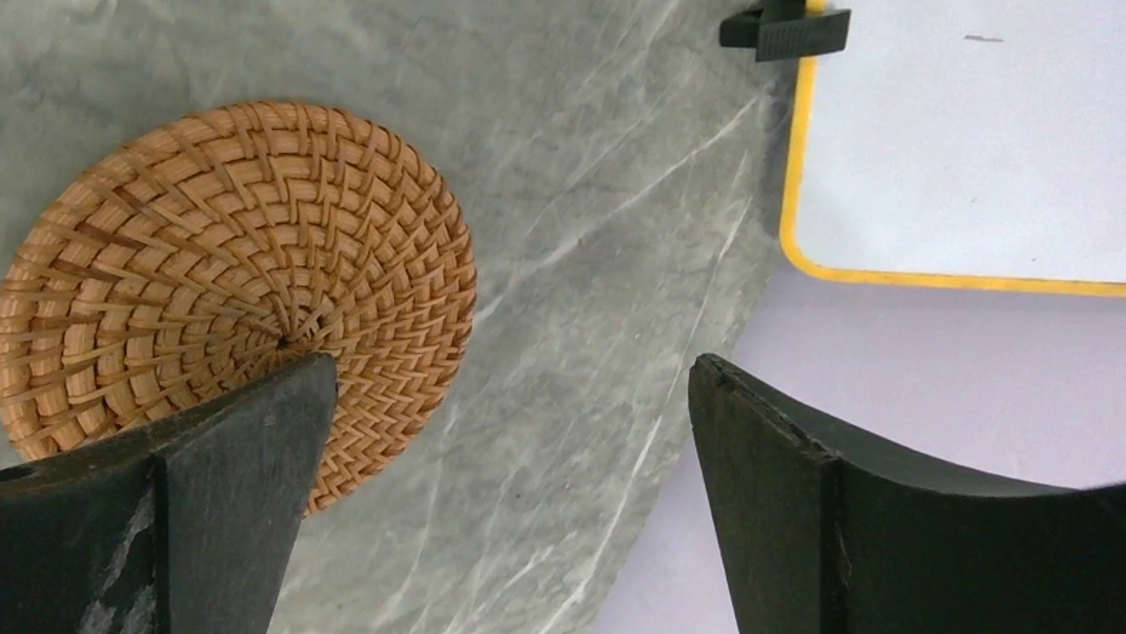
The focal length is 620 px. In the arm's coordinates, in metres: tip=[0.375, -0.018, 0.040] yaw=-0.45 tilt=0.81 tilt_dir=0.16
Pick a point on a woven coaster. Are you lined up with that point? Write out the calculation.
Woven coaster: at (230, 292)
Spot straight below the gripper: (444, 323)
Error right in the picture ~ -0.051 m
Error up in the picture ~ 0.025 m
Picture right, in the arm's axes = (cos(yaw), sin(yaw)) = (cos(-0.45), sin(-0.45)) = (0.900, -0.435)
Picture up, in the arm's axes = (-sin(yaw), cos(yaw)) = (0.435, 0.900)
Move = error right * picture right + error up * picture up = -0.051 * (0.900, -0.435) + 0.025 * (0.435, 0.900) = (-0.035, 0.045) m
Goal = tip + move = (0.375, -0.018) + (-0.035, 0.045) = (0.340, 0.027) m
Distance to move = sqrt((-0.035)**2 + 0.045**2) = 0.057 m
Lined up (within 0.02 m)? 0.057 >= 0.02, so no
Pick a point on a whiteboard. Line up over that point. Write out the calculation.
Whiteboard: at (972, 106)
Spot straight below the gripper: (444, 323)
Error right in the picture ~ 0.188 m
Error up in the picture ~ 0.046 m
Picture right, in the arm's axes = (cos(yaw), sin(yaw)) = (cos(-0.45), sin(-0.45)) = (0.900, -0.435)
Picture up, in the arm's axes = (-sin(yaw), cos(yaw)) = (0.435, 0.900)
Move = error right * picture right + error up * picture up = 0.188 * (0.900, -0.435) + 0.046 * (0.435, 0.900) = (0.189, -0.040) m
Goal = tip + move = (0.375, -0.018) + (0.189, -0.040) = (0.564, -0.058) m
Distance to move = sqrt(0.189**2 + (-0.040)**2) = 0.193 m
Lined up before the move (within 0.02 m)? 0.193 >= 0.02, so no
